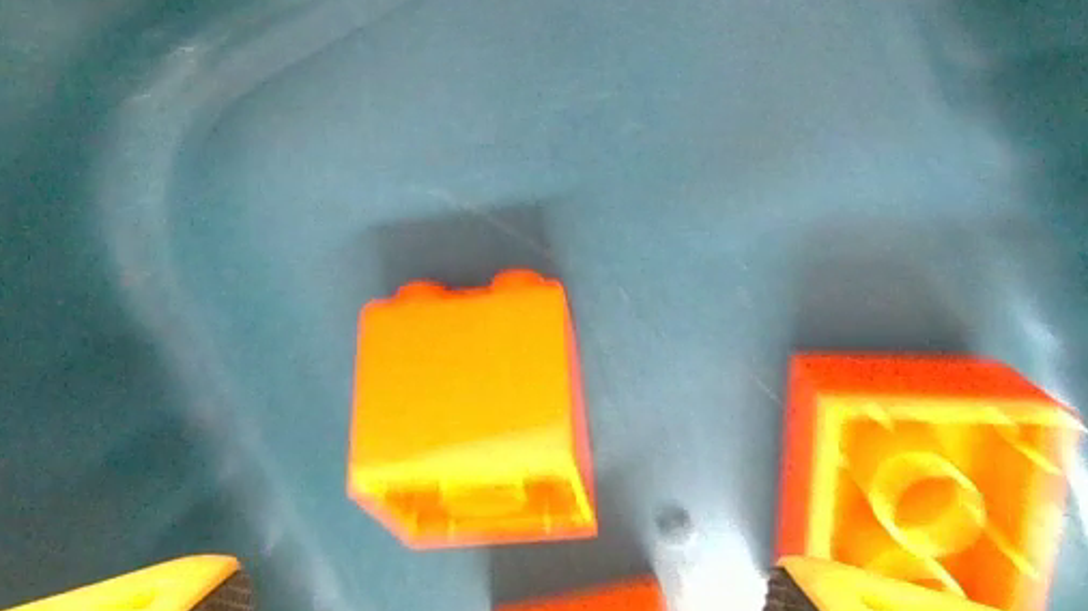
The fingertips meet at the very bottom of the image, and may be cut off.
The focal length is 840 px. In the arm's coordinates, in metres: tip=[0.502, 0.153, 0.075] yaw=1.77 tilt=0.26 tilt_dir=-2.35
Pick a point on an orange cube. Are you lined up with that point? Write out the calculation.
Orange cube: pixel (467, 414)
Going straight down, the gripper lands at: (531, 493)
Error right in the picture ≈ -0.009 m
Error up in the picture ≈ 0.010 m
Picture right, in the arm's axes = (cos(yaw), sin(yaw)) = (cos(1.77), sin(1.77)) = (-0.198, 0.980)
Picture up, in the arm's axes = (-sin(yaw), cos(yaw)) = (-0.980, -0.198)
Move = error right * picture right + error up * picture up = -0.009 * (-0.198, 0.980) + 0.010 * (-0.980, -0.198) = (-0.008, -0.011) m
New position = tip + move = (0.502, 0.153) + (-0.008, -0.011) = (0.494, 0.142) m
Length of the move = sqrt((-0.008)^2 + (-0.011)^2) = 0.014 m
Lined up (within 0.02 m)? 0.014 < 0.02, so yes
